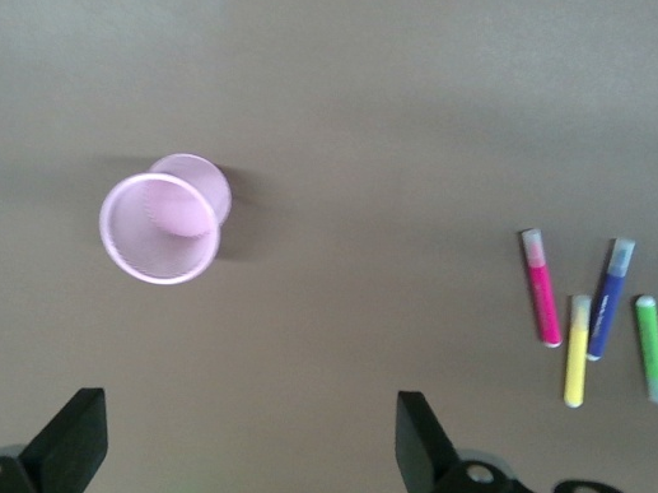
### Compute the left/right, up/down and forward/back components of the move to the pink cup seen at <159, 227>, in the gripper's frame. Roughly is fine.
left 0.11 metres; up 0.04 metres; forward 0.31 metres

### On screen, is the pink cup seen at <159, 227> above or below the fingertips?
above

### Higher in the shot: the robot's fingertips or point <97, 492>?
the robot's fingertips

